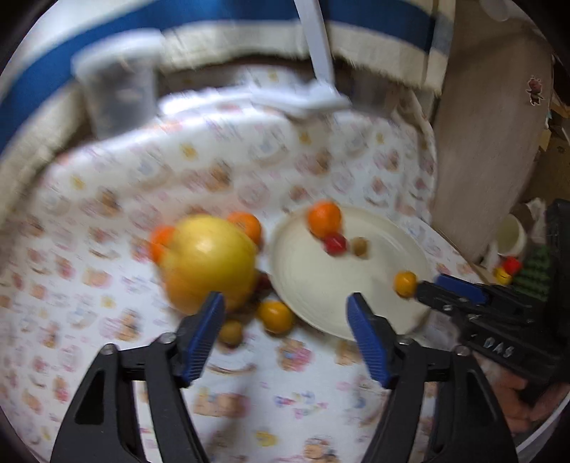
**Suppose the image were accidentally flipped horizontally. Would the big yellow fruit at <208, 254> then show up to the right or left of the small orange fruit at <323, 216>?**
right

**If the photo were cut vertically halfway between the dark red fruit at <335, 243> and the big yellow fruit at <208, 254>, would the big yellow fruit at <208, 254> be on the right or left piece?**
left

**If objects are stored in an array ordered by image column, with index 0 at the left, which gets the last index: the small tan round fruit at <230, 335> or the dark red fruit at <335, 243>?**
the dark red fruit

**Imagine looking back at the camera from the far side of the scene. Would the small tan round fruit at <230, 335> be on your left or right compared to the small orange fruit at <323, 216>?**
right

**After exchanging the positions of the big yellow fruit at <208, 254> and the small orange fruit at <323, 216>, would the camera see the small orange fruit at <323, 216> as the nearer of the two?**
yes

**Sliding a ruler held flat across the picture from its bottom edge upward, which of the small tan round fruit at <230, 335> or the dark red fruit at <335, 243> does the ruler reach first?**
the small tan round fruit

